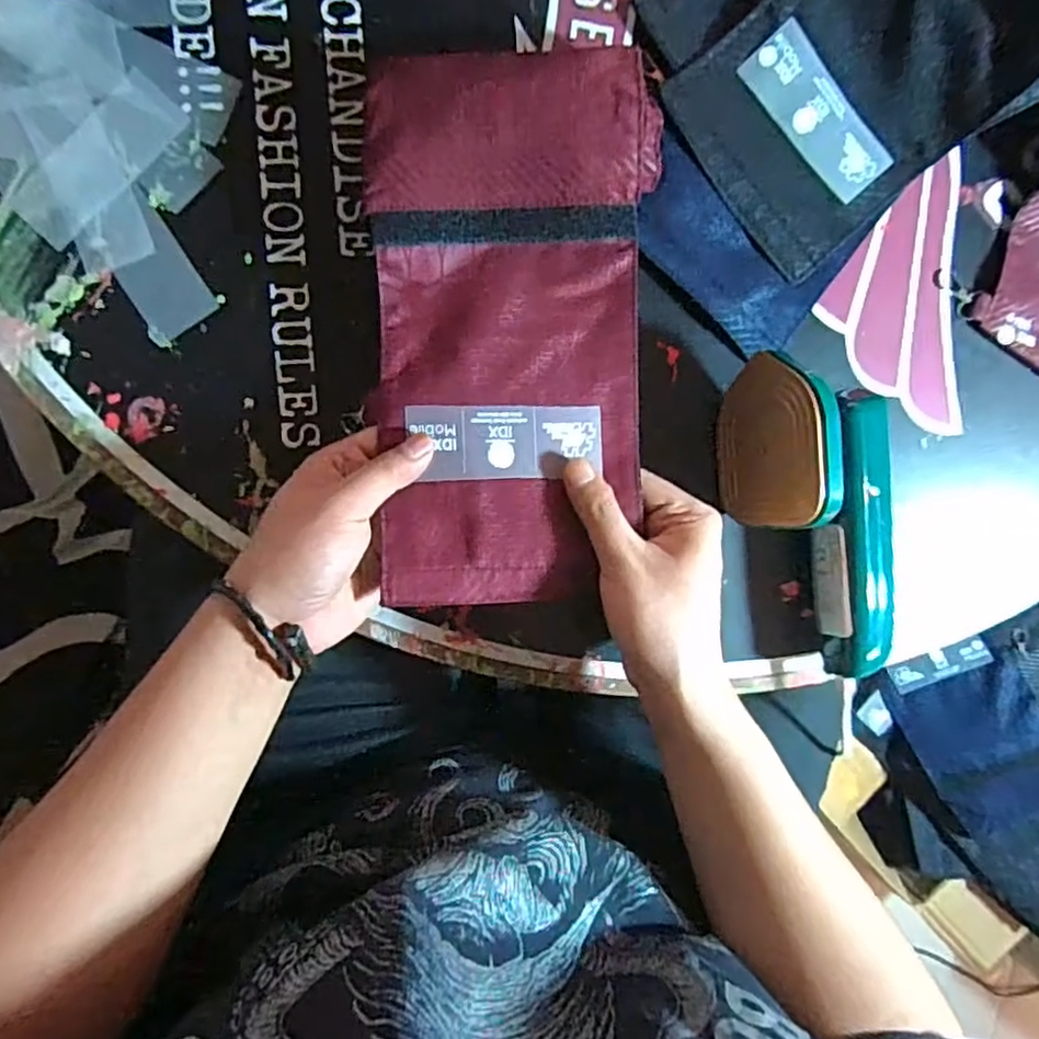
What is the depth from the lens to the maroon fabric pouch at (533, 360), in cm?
36.0
